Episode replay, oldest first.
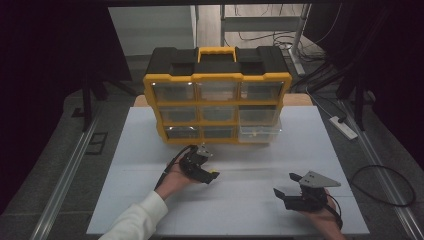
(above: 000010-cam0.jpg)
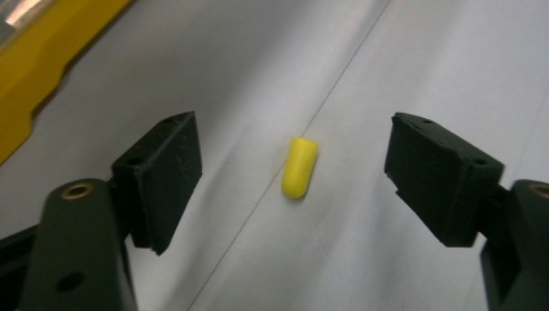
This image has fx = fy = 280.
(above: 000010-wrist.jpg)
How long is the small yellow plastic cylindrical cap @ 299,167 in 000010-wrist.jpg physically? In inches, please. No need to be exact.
1 inch
